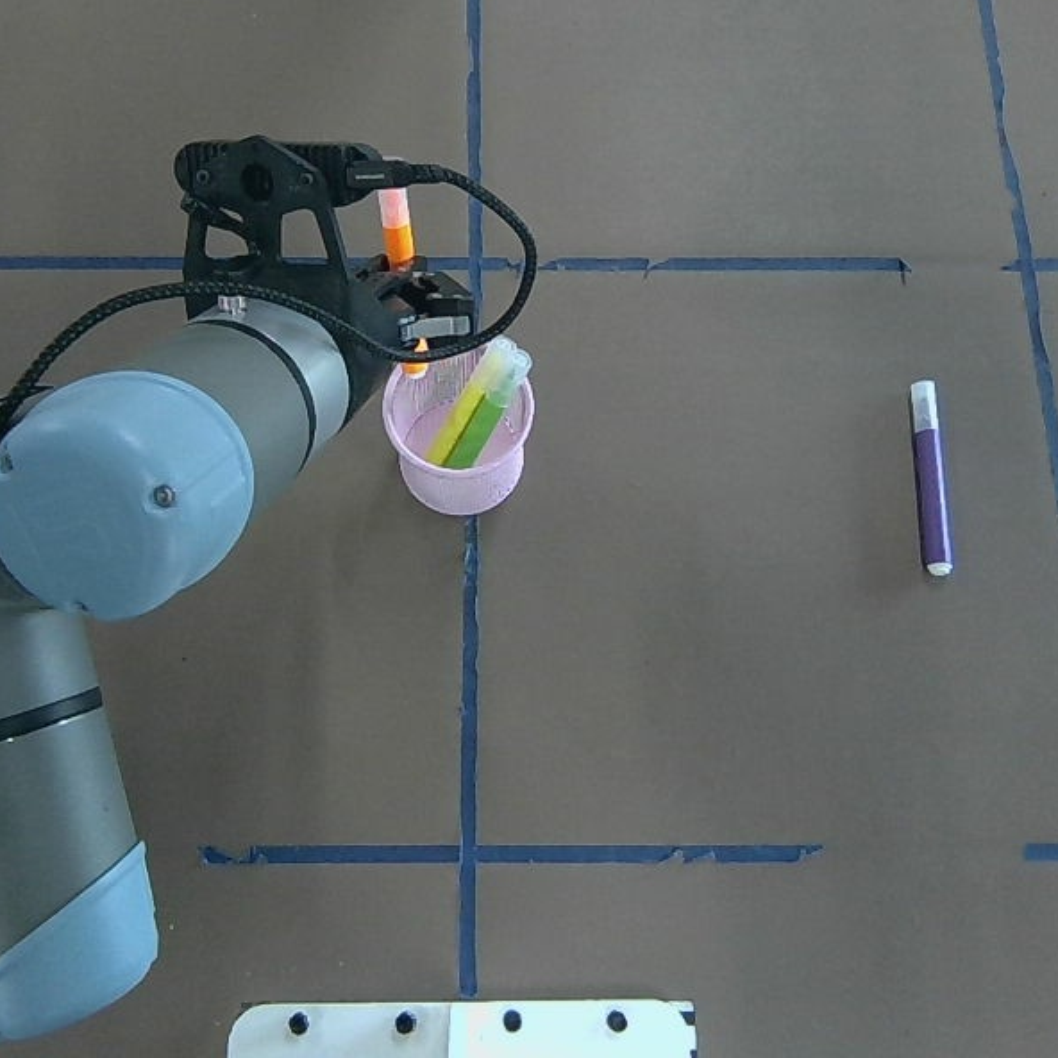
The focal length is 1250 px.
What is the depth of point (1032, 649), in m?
0.800
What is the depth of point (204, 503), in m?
0.407
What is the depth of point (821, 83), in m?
0.953
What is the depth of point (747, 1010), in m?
0.729
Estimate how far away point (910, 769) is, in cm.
77.7
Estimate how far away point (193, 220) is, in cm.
51.8
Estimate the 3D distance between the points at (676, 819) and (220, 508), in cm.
45.6
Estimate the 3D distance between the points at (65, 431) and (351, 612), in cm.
43.9
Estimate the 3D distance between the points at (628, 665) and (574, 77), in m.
0.447
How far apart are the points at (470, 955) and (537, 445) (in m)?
0.321
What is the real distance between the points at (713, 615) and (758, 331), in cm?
20.8
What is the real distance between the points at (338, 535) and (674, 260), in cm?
30.9
